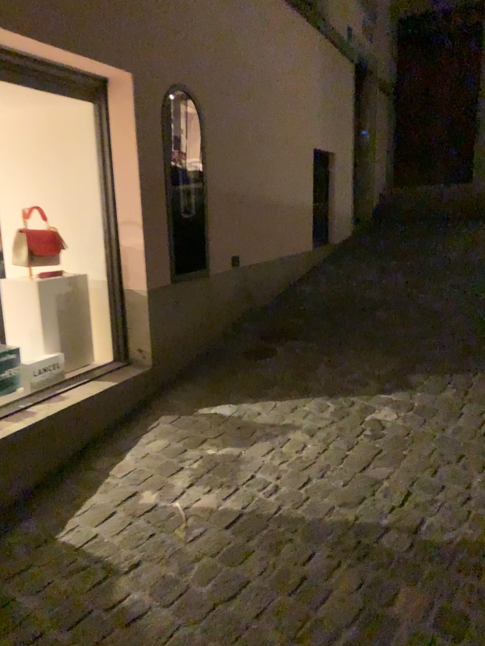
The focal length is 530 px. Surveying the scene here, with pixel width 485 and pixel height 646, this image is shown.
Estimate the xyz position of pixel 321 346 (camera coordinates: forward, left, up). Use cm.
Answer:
(328, -48, -14)

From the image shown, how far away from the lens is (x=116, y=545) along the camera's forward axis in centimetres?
179

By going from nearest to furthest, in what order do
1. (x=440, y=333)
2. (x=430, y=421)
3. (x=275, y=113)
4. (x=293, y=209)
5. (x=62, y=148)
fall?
(x=430, y=421) < (x=62, y=148) < (x=440, y=333) < (x=275, y=113) < (x=293, y=209)

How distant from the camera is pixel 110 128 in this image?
103 inches

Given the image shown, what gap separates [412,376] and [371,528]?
3.87ft

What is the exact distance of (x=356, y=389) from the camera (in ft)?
8.93

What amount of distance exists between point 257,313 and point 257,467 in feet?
6.41

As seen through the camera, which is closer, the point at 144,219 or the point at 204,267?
the point at 144,219

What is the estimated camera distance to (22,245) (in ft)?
9.29

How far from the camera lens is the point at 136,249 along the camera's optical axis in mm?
2771

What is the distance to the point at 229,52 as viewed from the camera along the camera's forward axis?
11.4 feet

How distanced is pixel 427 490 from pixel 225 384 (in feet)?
4.19

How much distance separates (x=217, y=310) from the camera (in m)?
3.62

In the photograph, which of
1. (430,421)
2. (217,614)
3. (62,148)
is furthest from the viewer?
(62,148)

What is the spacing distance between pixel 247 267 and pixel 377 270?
1459 mm

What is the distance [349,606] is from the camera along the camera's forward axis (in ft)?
4.89

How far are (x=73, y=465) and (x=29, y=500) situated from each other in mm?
243

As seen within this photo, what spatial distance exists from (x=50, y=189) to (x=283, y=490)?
2084 mm

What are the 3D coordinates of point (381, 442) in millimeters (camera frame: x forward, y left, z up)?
(2250, -586, -501)

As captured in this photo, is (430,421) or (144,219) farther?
(144,219)

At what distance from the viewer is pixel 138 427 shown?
8.39ft

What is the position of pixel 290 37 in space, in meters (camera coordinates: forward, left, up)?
(4.49, -0.41, 2.42)

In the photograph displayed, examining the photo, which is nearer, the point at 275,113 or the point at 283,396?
the point at 283,396
